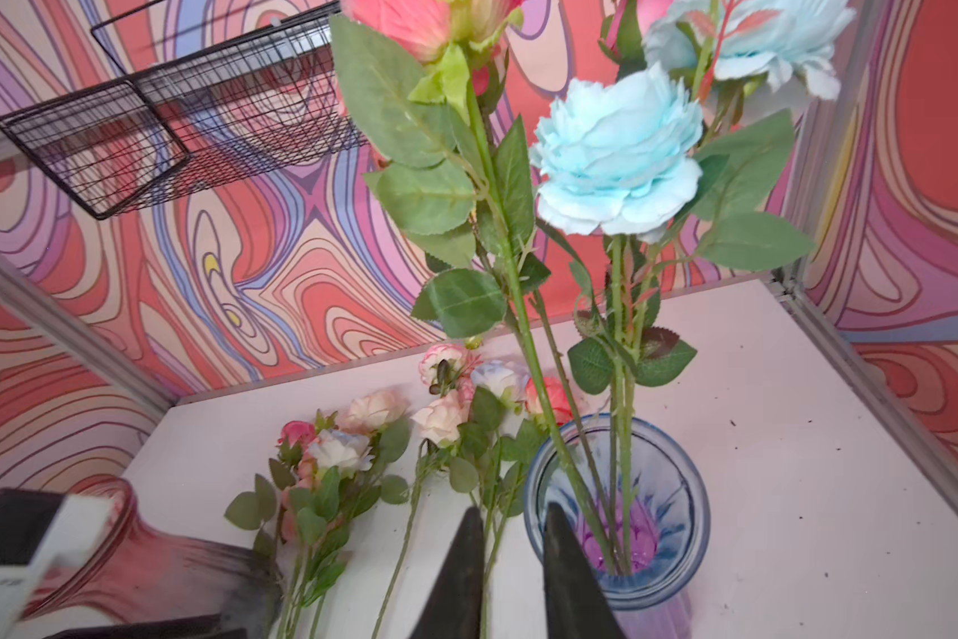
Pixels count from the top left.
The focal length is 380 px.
In the wrist camera's image, what's the vertical gap between the vase at <647, 597> and the gripper's pointing direction?
1) down: 11.0 cm
2) up: 11.0 cm
Answer: 1
gripper pushed 1.8 cm where it points... still short of the vase at <647, 597>?
1) Yes
2) No
Answer: 1
The vase at <647, 597> sideways from the fingers: how far?
1) left: 6.9 cm
2) right: 6.9 cm
Answer: 2
